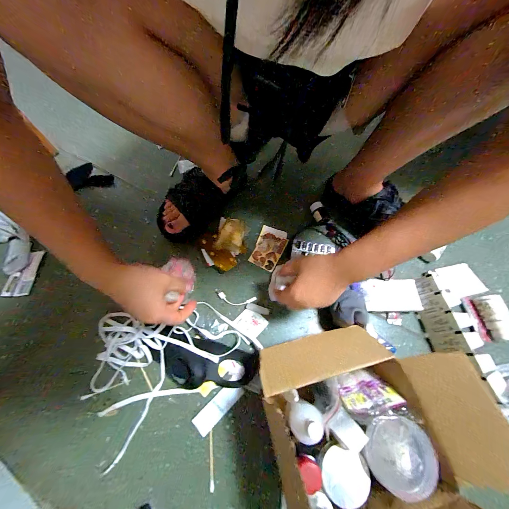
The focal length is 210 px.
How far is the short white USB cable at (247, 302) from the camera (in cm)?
42.8
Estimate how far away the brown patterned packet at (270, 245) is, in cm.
47.3
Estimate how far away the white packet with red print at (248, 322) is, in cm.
40.9
